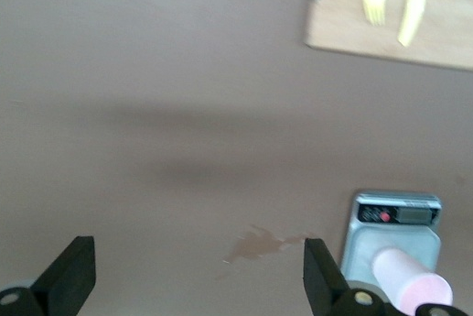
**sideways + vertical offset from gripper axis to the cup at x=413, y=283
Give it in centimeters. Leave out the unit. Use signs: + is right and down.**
(25.3, 18.2)

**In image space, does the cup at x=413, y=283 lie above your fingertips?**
no

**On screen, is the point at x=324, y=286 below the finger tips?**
yes

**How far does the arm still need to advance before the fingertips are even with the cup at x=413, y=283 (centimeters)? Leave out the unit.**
27.2

